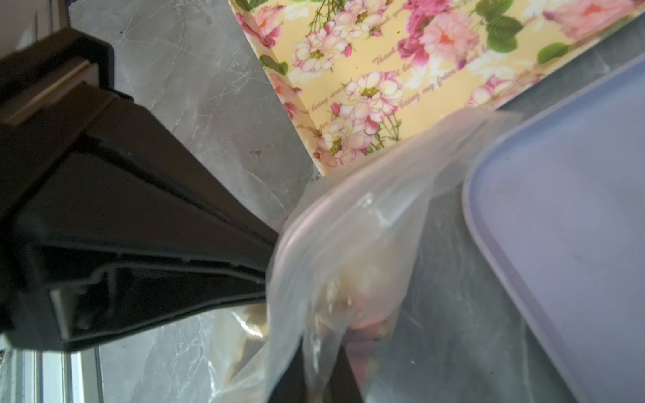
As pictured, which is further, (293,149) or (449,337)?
(293,149)

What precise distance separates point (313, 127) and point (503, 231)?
116 millimetres

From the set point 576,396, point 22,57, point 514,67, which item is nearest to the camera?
point 22,57

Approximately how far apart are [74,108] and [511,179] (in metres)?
0.172

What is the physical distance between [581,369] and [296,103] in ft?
0.600

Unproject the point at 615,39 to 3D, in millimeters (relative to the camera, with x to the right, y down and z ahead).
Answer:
(147, -76, 139)

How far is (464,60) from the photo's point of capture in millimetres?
158

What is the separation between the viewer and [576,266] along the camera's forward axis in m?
0.125

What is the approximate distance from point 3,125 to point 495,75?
0.195 metres

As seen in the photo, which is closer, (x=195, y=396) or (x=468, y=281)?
(x=468, y=281)

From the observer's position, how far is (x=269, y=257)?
0.296 ft

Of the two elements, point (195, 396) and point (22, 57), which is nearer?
point (22, 57)

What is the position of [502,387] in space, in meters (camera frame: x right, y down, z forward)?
(0.076, 0.073, 0.128)

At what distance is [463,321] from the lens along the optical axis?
137mm

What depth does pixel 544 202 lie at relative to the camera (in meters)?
0.133

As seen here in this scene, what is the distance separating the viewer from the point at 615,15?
0.138 m

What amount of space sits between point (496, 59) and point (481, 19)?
2.7cm

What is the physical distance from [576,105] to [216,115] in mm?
222

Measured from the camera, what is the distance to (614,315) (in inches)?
4.68

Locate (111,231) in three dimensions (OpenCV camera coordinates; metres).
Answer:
(-0.046, 0.006, 0.060)

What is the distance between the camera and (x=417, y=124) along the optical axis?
16.0 centimetres

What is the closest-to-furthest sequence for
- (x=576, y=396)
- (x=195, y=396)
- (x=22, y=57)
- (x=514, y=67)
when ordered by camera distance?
(x=22, y=57) → (x=576, y=396) → (x=514, y=67) → (x=195, y=396)

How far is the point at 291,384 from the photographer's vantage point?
0.067m
